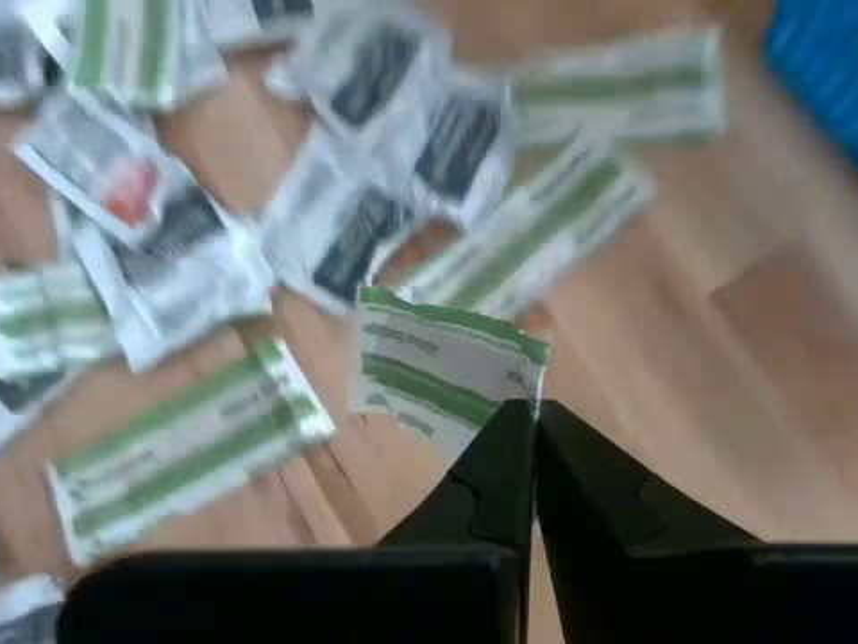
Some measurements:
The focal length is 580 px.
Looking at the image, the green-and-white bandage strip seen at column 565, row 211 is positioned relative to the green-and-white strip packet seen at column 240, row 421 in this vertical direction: up.
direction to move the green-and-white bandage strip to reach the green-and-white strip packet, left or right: left
